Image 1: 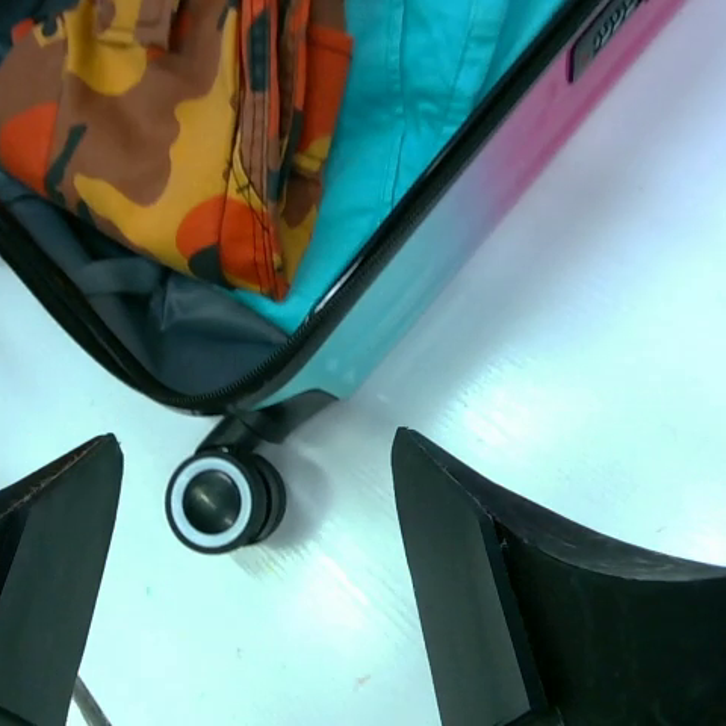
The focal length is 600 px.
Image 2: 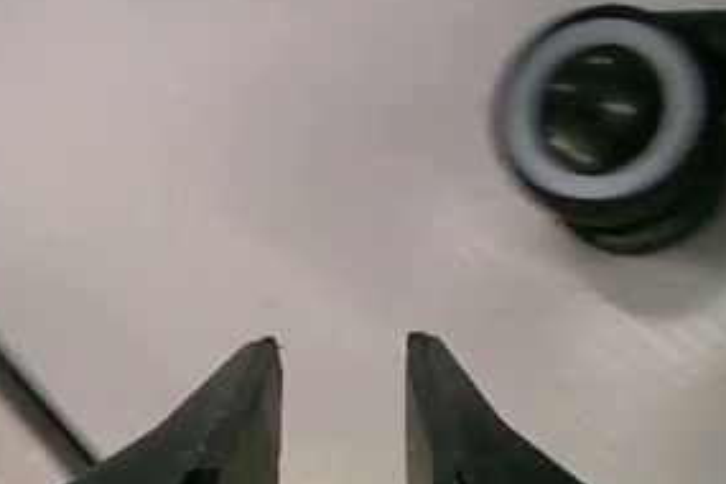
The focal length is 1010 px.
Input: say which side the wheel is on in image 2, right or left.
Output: Right
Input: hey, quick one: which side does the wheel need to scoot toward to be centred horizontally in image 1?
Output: Right
